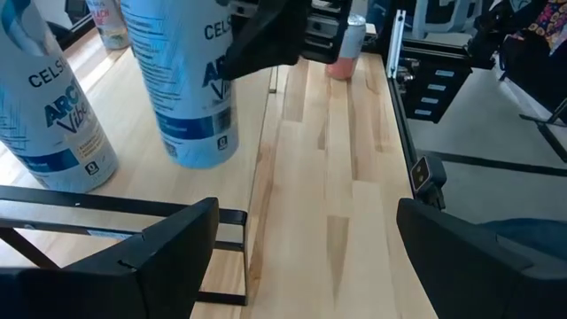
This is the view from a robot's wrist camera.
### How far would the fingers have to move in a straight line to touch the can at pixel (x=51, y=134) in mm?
The can at pixel (x=51, y=134) sits 189 millimeters from the gripper's fingertips.

